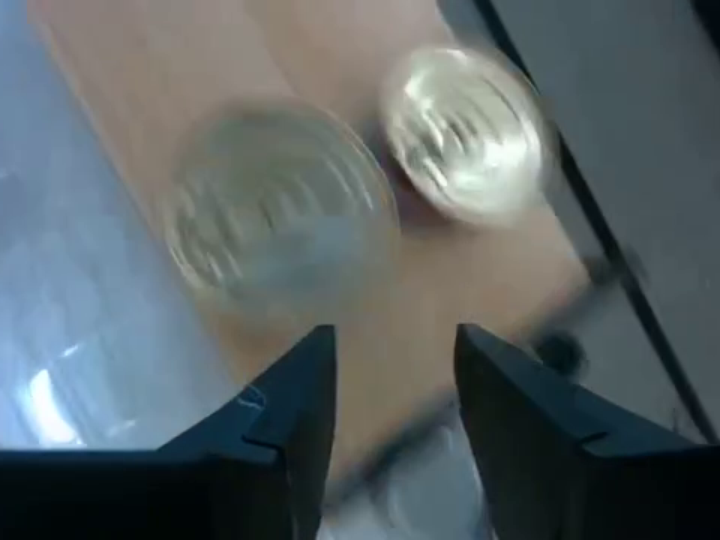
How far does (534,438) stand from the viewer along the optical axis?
70mm

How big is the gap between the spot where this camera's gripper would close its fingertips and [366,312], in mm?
112

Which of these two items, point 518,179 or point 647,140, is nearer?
point 518,179

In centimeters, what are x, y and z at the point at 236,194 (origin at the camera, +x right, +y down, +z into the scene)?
(-5.3, -3.3, 21.1)

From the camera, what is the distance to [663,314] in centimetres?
163.0

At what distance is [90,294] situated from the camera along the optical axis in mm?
318

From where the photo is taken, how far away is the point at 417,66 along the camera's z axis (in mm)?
216

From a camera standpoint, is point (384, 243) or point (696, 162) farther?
point (696, 162)

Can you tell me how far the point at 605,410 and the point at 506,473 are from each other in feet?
0.071

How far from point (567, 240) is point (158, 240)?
0.216 meters

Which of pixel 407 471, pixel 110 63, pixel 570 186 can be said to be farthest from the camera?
pixel 570 186

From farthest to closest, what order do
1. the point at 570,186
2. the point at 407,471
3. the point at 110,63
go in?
the point at 570,186, the point at 407,471, the point at 110,63

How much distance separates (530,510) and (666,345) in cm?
184.5

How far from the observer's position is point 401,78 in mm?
213

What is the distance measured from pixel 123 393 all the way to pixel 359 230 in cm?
20.1

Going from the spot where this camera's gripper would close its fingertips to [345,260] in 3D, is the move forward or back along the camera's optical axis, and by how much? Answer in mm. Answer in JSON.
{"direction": "forward", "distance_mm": 113}

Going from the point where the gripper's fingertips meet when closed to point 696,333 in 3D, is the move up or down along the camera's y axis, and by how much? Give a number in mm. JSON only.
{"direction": "down", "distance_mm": 202}

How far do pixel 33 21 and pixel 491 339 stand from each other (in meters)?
0.226

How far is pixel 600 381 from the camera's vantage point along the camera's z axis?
1489mm

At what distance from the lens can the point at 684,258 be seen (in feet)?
5.604

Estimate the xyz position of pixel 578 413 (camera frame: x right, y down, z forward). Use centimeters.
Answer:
(3.0, 2.0, 6.6)

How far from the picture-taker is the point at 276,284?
20.9 centimetres

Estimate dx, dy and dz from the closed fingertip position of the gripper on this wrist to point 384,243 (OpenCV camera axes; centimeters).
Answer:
(0.1, -3.1, 12.1)

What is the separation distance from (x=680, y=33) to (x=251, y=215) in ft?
7.648

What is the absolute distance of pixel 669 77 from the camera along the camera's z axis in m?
1.841

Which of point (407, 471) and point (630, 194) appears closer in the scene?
point (407, 471)

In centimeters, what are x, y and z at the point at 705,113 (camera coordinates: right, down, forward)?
(135.1, -61.3, 187.8)
